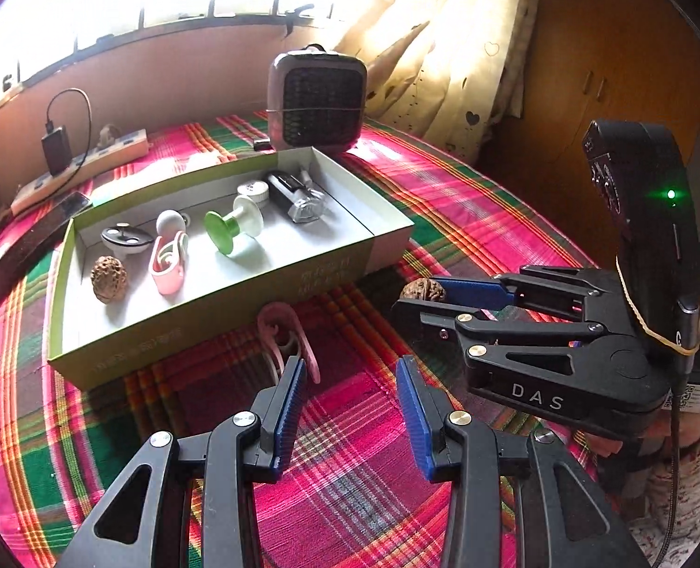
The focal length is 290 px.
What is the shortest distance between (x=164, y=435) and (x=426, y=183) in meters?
0.35

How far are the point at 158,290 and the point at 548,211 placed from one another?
1028 mm

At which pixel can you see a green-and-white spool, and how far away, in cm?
(231,227), 18.0 cm

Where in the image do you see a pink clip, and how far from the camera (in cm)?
(168, 263), 16.0 cm

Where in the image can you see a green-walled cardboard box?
(220,314)

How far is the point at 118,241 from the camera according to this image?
0.15 metres

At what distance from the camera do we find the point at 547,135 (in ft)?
2.25

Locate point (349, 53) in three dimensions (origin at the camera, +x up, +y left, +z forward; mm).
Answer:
(499, 2, 476)

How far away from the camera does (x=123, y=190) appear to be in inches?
9.35

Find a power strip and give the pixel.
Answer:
(79,169)

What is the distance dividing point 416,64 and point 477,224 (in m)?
0.52

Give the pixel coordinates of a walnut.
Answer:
(108, 279)

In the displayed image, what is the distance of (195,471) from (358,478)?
0.08 meters

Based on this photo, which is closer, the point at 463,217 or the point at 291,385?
the point at 291,385

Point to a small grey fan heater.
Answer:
(317, 101)

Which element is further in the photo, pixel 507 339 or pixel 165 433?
pixel 507 339

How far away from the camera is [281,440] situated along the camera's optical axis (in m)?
0.07

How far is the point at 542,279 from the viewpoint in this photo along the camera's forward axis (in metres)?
0.14

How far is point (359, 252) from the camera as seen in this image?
175mm

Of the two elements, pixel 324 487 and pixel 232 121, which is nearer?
pixel 324 487

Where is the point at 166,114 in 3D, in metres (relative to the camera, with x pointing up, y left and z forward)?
(0.328, 0.351, 0.400)

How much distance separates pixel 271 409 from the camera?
0.268 ft

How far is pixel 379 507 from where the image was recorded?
0.10 metres
